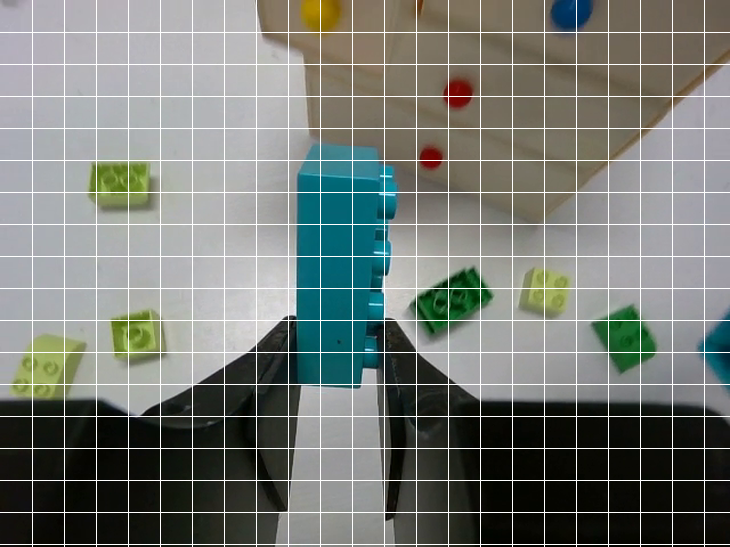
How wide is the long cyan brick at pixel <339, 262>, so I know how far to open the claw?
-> 0.024m
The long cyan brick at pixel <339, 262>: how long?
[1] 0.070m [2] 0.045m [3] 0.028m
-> 1
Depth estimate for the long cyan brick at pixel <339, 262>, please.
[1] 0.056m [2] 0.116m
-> 2
